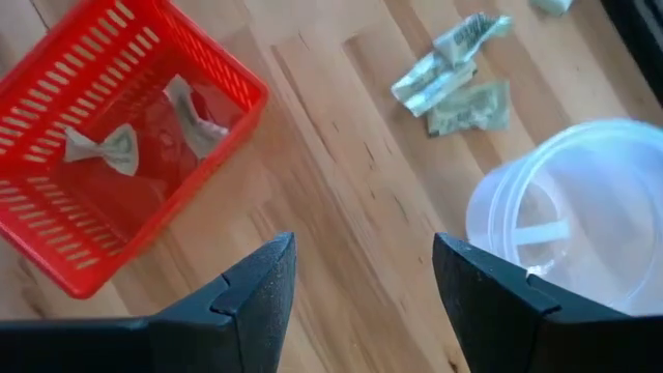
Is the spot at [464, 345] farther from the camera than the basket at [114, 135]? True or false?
False

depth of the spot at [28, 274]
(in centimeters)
23.4 centimeters

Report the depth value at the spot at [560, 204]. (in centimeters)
24.4 centimeters

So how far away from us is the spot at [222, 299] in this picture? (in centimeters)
6.5 centimeters

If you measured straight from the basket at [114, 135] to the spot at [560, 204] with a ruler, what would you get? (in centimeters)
31.4 centimeters

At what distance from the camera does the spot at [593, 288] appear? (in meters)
0.241 meters

